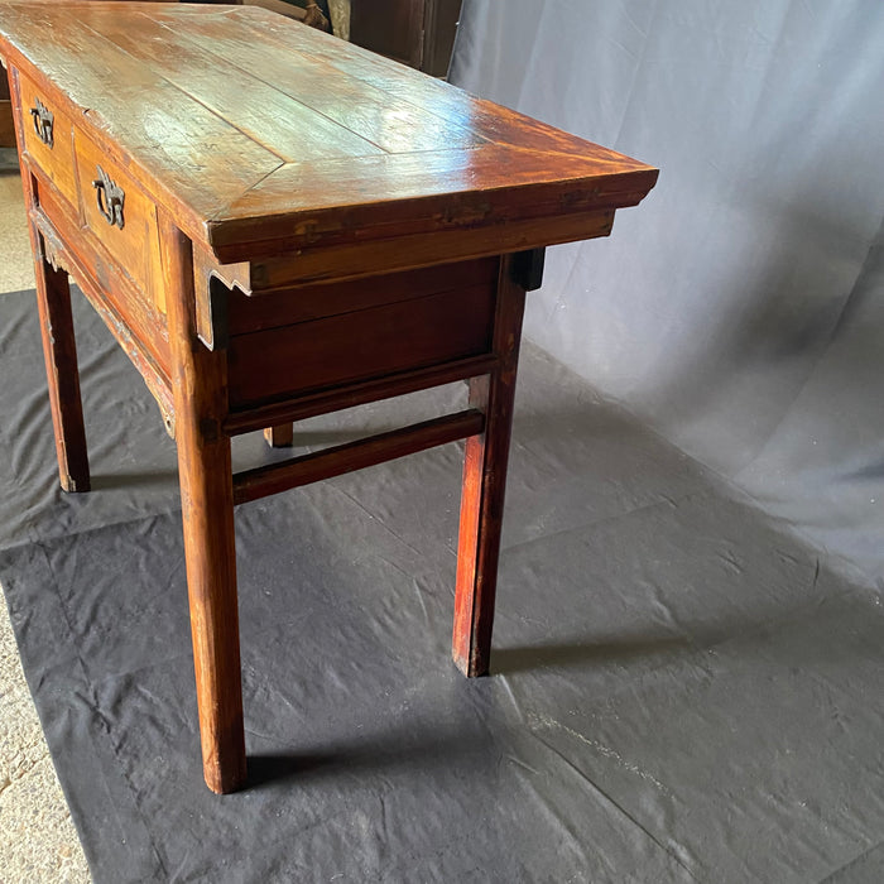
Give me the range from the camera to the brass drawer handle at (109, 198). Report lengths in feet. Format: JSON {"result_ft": 6.3}
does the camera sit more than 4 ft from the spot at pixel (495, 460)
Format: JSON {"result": true}
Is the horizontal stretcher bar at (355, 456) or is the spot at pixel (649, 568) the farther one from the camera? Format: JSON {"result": "spot at pixel (649, 568)"}
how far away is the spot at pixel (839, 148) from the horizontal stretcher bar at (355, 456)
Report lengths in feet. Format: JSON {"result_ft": 4.0}
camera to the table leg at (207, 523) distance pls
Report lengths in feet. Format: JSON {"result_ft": 6.2}
